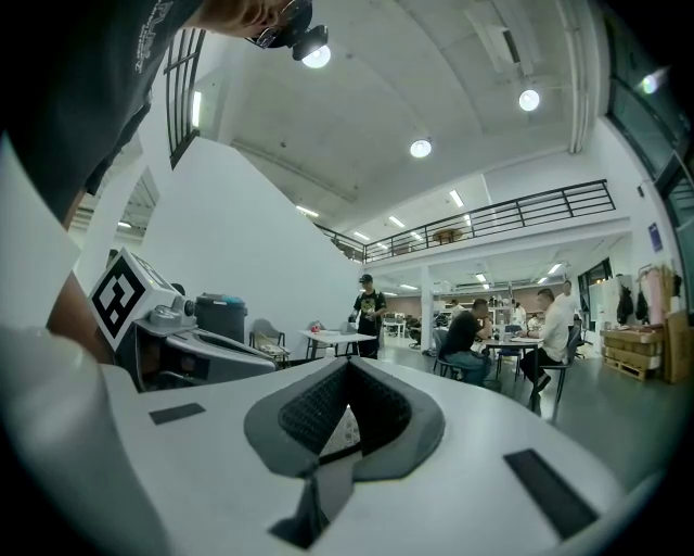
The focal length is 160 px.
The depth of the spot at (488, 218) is 3.57 m.
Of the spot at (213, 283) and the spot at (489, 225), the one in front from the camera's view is the spot at (213, 283).
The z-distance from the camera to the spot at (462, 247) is 3.47 m.
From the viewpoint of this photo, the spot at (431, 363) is 2.96 m away.
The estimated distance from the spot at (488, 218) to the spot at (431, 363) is 4.06 m.
